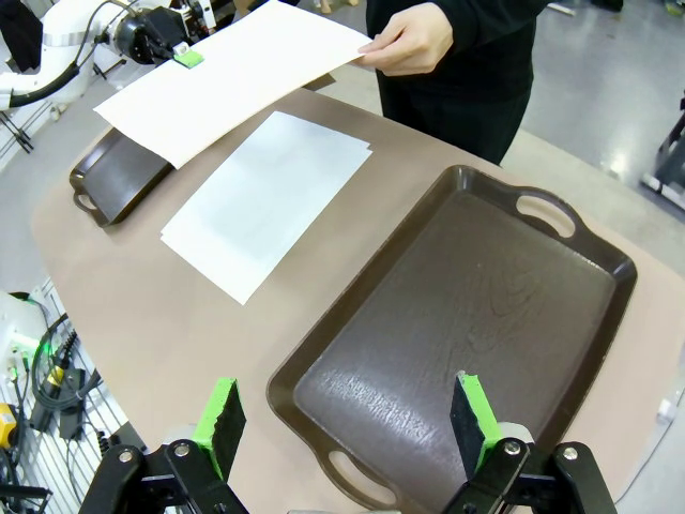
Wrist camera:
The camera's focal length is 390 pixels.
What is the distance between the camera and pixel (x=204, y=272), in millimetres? Around 578 mm.
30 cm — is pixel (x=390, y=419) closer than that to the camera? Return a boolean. False
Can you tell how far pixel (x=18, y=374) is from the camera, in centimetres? The camera is 67.6 cm from pixel (x=18, y=374).
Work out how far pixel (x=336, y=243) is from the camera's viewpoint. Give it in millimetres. Estimated at 519 mm.
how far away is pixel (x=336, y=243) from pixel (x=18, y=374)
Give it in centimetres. They're about 81.4 cm apart.
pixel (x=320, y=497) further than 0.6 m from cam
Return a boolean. False
